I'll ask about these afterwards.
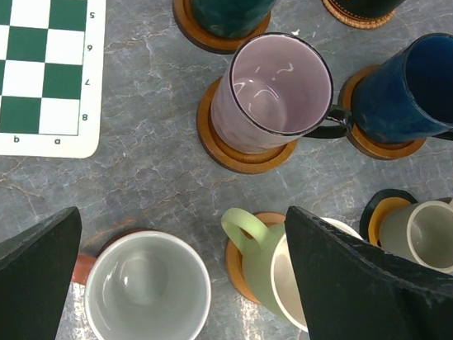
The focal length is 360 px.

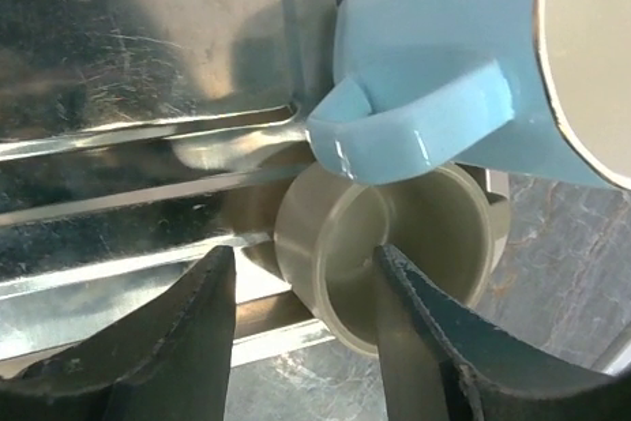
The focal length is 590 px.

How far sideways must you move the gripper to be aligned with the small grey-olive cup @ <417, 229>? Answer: right 4.1 centimetres
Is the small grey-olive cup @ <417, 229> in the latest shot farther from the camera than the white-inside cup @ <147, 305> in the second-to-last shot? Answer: no
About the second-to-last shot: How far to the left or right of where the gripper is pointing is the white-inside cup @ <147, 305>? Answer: left 3.3 centimetres
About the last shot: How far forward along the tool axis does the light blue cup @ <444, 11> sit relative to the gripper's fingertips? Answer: 4.4 centimetres
